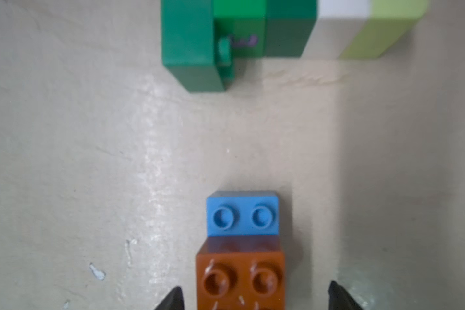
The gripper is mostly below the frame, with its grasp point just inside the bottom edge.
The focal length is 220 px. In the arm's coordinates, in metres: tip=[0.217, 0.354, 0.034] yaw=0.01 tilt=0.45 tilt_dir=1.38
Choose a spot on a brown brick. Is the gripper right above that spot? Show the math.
Brown brick: pixel (241, 296)
Where the gripper would land: (258, 304)
Offset right in the image ≈ -0.008 m
Offset up in the image ≈ 0.013 m
Image right, in the arm's axes = (cos(yaw), sin(yaw)) = (cos(0.01), sin(0.01)) = (1.000, 0.010)
Image up, in the arm's axes = (-sin(yaw), cos(yaw)) = (-0.010, 1.000)
Move = offset right · image right + offset up · image up = -0.008 · (1.000, 0.010) + 0.013 · (-0.010, 1.000) = (-0.008, 0.013) m
Goal = tip + move = (0.217, 0.354) + (-0.008, 0.013) = (0.209, 0.367) m
Length of the move = √((-0.008)² + 0.013²) = 0.015 m
Lined up (within 0.02 m)? 0.015 < 0.02, so yes
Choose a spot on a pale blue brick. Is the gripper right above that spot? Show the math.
Pale blue brick: pixel (242, 216)
Where the gripper would land: (258, 304)
Offset right in the image ≈ -0.008 m
Offset up in the image ≈ 0.036 m
Image right, in the arm's axes = (cos(yaw), sin(yaw)) = (cos(0.01), sin(0.01)) = (1.000, 0.010)
Image up, in the arm's axes = (-sin(yaw), cos(yaw)) = (-0.010, 1.000)
Move = offset right · image right + offset up · image up = -0.008 · (1.000, 0.010) + 0.036 · (-0.010, 1.000) = (-0.008, 0.036) m
Goal = tip + move = (0.217, 0.354) + (-0.008, 0.036) = (0.209, 0.390) m
Length of the move = √((-0.008)² + 0.036²) = 0.037 m
Lined up (within 0.02 m)? 0.037 ≥ 0.02, so no
